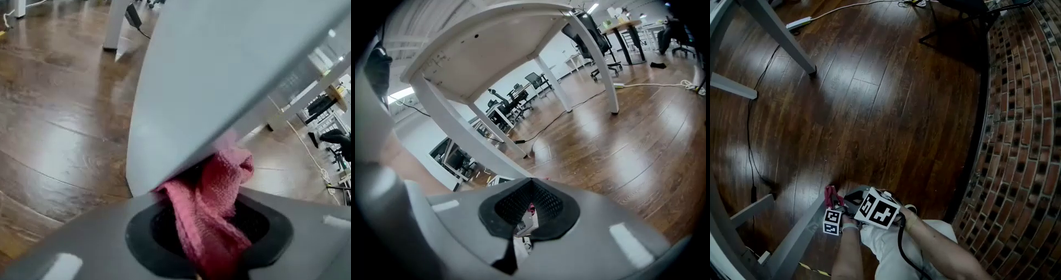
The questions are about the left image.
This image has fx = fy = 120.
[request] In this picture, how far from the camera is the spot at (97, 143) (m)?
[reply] About 0.249 m.
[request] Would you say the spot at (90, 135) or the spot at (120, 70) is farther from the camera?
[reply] My answer is the spot at (120, 70).
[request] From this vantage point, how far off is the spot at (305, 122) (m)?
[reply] It's roughly 1.429 m from the lens.
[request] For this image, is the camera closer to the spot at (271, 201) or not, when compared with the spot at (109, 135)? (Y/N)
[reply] Y
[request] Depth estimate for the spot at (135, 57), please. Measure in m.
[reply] About 0.423 m from the camera.
